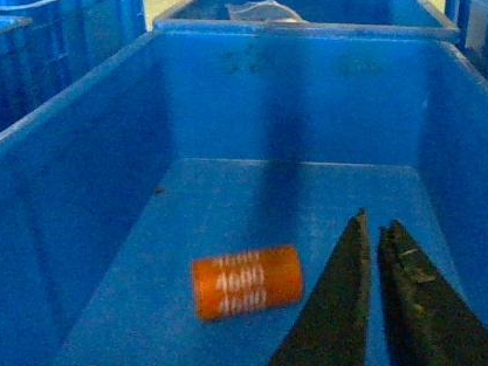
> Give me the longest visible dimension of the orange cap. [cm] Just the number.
7.9
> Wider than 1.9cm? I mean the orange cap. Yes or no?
yes
